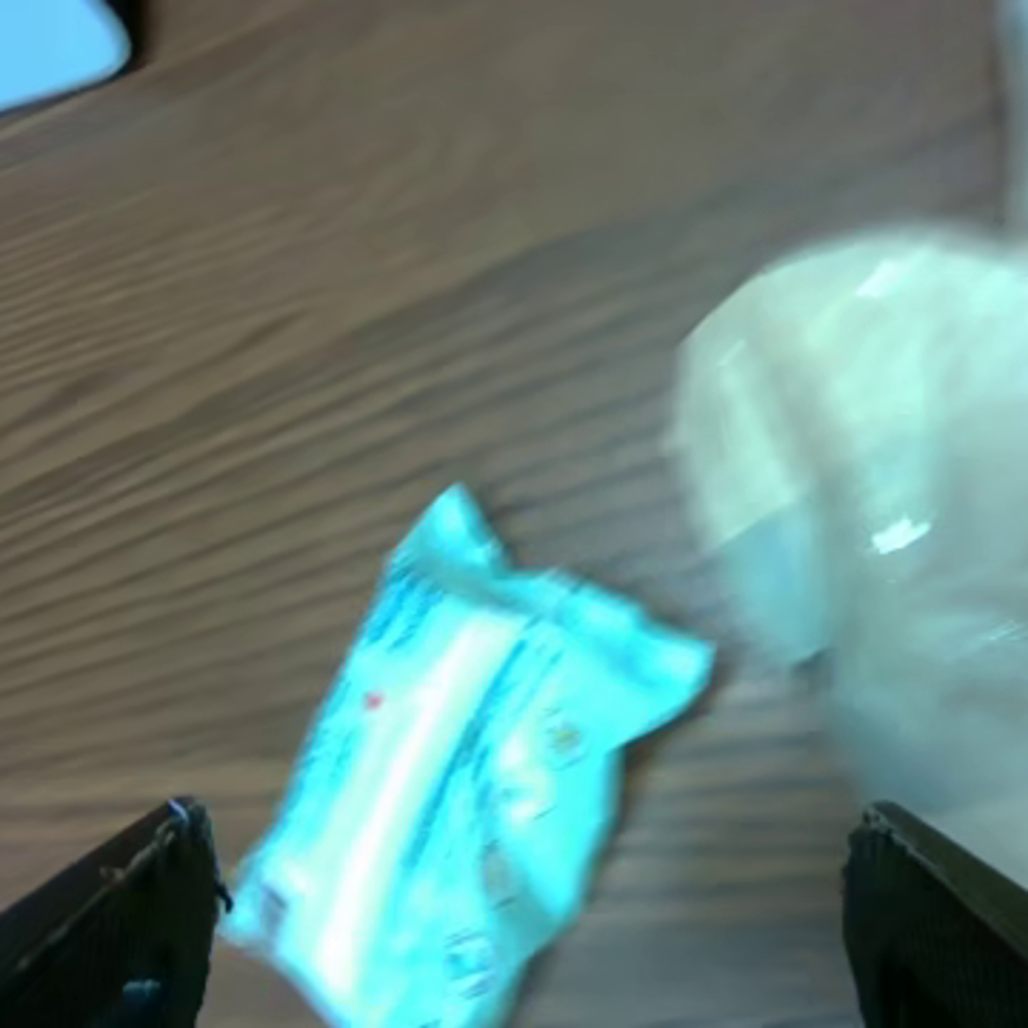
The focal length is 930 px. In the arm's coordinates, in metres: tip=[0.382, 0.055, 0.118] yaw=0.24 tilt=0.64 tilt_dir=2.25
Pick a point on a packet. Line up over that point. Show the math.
Packet: at (415, 872)
Going straight down, the gripper lands at: (690, 736)
Offset right in the picture ≈ -0.054 m
Offset up in the picture ≈ -0.027 m
Picture right, in the arm's axes = (cos(yaw), sin(yaw)) = (cos(0.24), sin(0.24)) = (0.971, 0.238)
Picture up, in the arm's axes = (-sin(yaw), cos(yaw)) = (-0.238, 0.971)
Move = offset right * picture right + offset up * picture up = -0.054 * (0.971, 0.238) + (-0.027) * (-0.238, 0.971) = (-0.046, -0.039) m
Goal = tip + move = (0.382, 0.055) + (-0.046, -0.039) = (0.336, 0.016) m
Length of the move = sqrt((-0.046)^2 + (-0.039)^2) = 0.060 m
Already lined up (within 0.02 m)? 0.060 >= 0.02, so no
